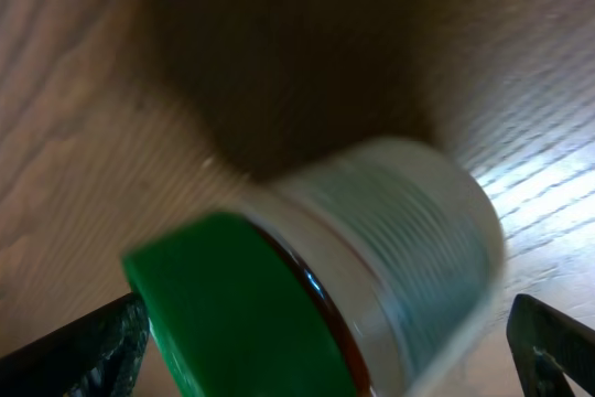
- I need to know whether the bottle is less than 5 cm from the hand's fingertips. Answer in JSON.
- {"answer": true}
